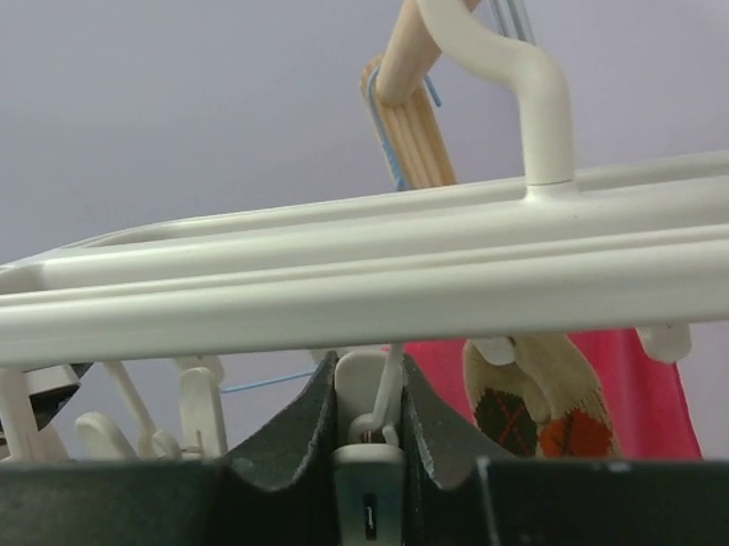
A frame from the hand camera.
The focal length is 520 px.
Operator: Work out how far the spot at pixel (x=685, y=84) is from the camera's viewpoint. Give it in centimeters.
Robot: About 48.5 cm from the camera.
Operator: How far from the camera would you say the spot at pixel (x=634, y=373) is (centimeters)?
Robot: About 41.0 cm from the camera.
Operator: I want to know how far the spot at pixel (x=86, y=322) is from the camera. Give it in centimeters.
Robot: It's roughly 10.4 cm from the lens.
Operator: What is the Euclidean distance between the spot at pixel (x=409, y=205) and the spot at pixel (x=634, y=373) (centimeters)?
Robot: roughly 31.2 cm
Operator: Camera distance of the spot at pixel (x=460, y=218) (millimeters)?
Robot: Approximately 144 mm.
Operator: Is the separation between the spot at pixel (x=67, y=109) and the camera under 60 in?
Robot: Yes.
